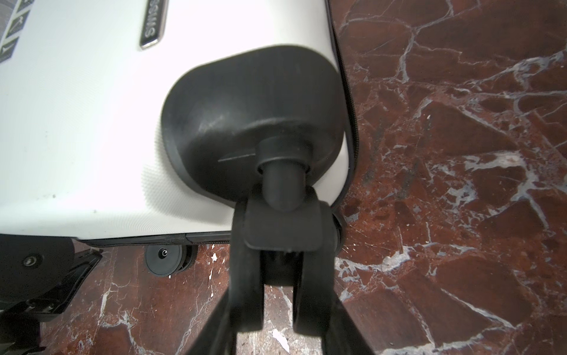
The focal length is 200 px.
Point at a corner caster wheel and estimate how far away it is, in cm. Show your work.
Pixel: (168, 259)
Edges: (145, 260), (194, 260)
Span in the image = 194 − 145 = 49 px
Real span ≈ 6.7 cm
Depth = focal length × real span / span in the image = 200 × 6.7 / 49 = 27.3 cm
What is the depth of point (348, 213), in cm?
25.4
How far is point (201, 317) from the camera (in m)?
0.28
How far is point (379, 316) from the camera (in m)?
0.22
